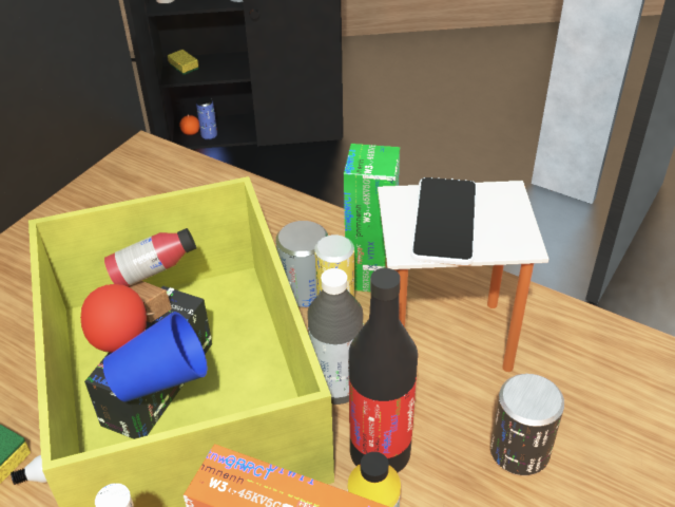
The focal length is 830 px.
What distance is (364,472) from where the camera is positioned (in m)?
0.869

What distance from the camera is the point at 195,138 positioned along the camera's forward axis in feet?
8.922

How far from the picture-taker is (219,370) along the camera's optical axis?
113.0cm

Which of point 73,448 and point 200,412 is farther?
point 200,412

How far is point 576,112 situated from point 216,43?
1127 mm

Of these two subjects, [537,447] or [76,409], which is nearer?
[537,447]

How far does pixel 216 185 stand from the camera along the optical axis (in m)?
1.156

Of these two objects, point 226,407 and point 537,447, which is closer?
point 537,447

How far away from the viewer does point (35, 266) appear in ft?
3.421

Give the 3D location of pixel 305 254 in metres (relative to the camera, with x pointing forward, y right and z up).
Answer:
(1.142, -0.044, -0.001)

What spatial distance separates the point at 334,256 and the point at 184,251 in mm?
196

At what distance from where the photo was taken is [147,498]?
0.911 meters

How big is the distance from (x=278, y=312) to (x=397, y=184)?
0.238 meters

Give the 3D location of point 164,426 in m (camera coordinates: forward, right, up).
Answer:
(1.065, -0.222, -0.220)

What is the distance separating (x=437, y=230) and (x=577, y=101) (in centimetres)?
144.1

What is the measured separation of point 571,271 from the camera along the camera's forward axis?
2.251 m

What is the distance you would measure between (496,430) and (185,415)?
39.5 centimetres

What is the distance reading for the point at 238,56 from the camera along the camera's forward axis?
264.1 centimetres

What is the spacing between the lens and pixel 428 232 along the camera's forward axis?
3.259 feet

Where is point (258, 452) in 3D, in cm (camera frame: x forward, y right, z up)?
(91.7, -8.7, -21.9)

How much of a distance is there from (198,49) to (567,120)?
3.808ft
